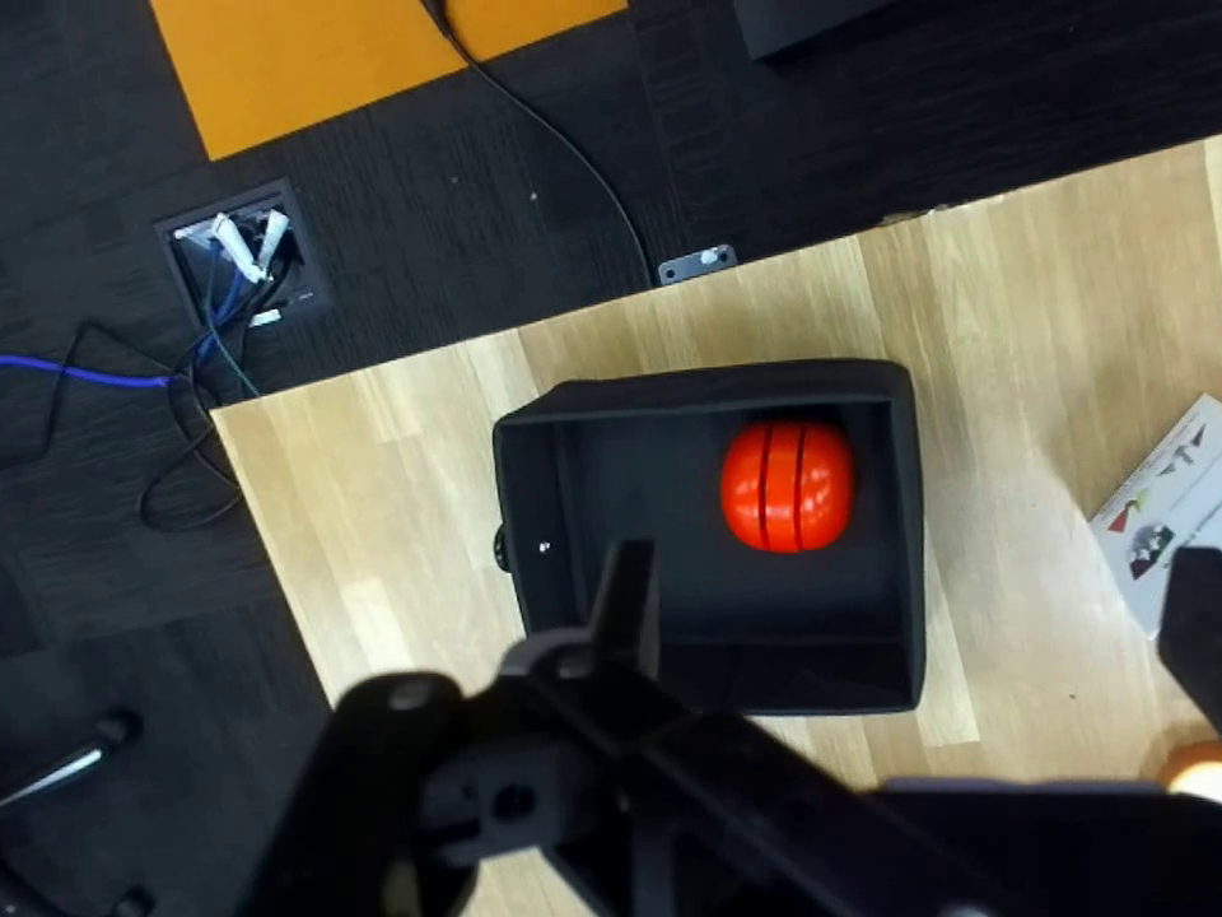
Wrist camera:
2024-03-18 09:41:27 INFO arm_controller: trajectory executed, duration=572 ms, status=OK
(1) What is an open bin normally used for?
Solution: It is used for holding and storing things.
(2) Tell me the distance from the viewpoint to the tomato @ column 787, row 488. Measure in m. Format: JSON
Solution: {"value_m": 0.367}
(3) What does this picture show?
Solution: A robot gripper hovers over a wooden table where an open black bin holds a shiny red rounded object, with dark flooring and loose cables beyond the table's edge.
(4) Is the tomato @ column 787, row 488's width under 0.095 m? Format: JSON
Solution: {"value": true}
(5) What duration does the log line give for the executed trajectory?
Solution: The log gives a duration of 572 ms.
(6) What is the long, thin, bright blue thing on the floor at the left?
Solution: A cable
